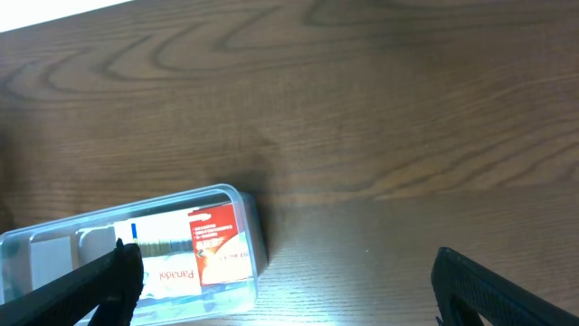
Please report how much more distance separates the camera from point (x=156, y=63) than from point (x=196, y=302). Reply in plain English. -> 9.2 cm.
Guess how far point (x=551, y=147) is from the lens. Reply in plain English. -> Point (x=551, y=147) sits about 33.9 cm away.
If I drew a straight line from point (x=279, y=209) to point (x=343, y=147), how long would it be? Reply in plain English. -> Close to 11.9 cm.
